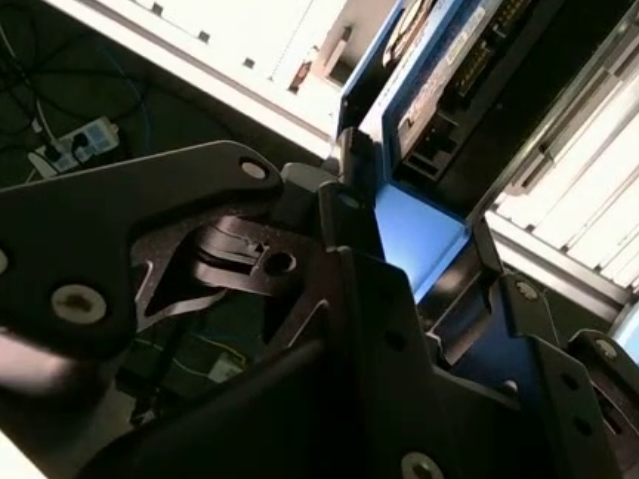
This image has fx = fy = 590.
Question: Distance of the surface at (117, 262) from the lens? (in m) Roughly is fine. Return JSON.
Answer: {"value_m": 0.08}

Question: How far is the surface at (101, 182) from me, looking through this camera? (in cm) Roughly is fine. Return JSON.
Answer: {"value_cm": 9}

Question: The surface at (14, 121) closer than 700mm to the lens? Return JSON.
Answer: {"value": false}

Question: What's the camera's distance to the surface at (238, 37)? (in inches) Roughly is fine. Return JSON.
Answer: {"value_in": 18}

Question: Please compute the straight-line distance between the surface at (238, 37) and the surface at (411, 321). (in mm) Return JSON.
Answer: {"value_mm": 407}

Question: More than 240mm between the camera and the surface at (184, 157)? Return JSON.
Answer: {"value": false}

